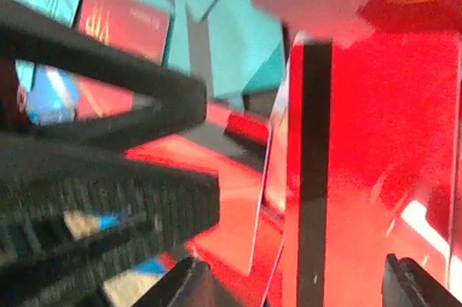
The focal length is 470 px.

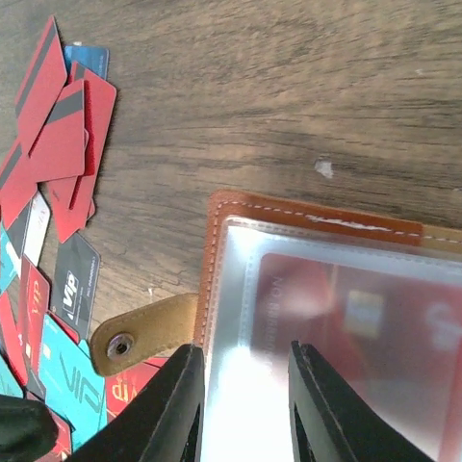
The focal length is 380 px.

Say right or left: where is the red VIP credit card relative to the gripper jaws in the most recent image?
right
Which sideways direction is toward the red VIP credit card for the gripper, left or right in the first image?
right
